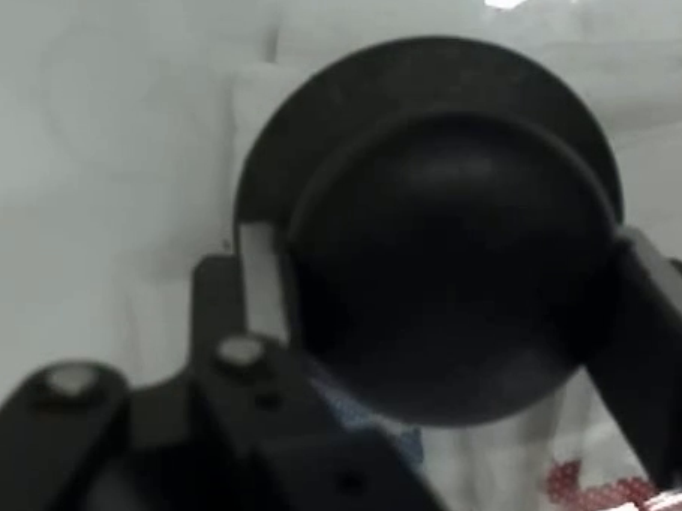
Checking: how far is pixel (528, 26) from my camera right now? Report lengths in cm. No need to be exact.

23 cm

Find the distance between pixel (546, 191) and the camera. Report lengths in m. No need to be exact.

0.15 m

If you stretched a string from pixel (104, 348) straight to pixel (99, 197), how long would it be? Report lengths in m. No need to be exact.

0.03 m

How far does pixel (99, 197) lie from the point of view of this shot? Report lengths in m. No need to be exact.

0.23 m

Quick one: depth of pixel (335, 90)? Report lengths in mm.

165 mm

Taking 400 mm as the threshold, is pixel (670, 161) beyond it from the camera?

no

